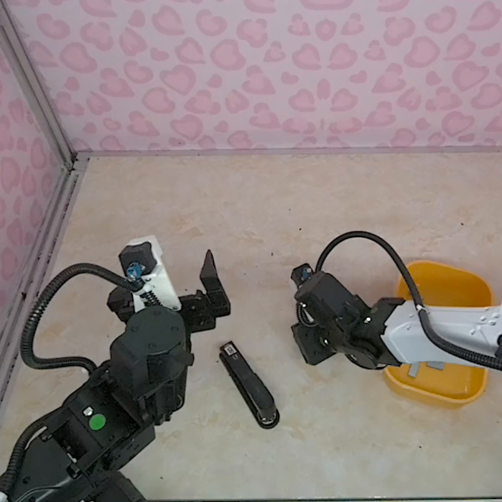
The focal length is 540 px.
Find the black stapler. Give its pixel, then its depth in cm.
(256, 394), 85.8 cm
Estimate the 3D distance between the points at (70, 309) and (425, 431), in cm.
65.5
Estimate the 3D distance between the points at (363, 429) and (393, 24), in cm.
72.6
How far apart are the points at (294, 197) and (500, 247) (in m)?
0.431
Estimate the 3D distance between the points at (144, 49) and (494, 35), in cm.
68.8
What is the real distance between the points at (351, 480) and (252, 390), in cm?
20.0
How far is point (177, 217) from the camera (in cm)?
112.2
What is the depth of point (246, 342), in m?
0.945
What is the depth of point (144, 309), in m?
0.542
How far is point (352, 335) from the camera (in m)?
0.705
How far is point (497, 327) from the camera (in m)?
0.537
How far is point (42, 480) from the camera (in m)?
0.483
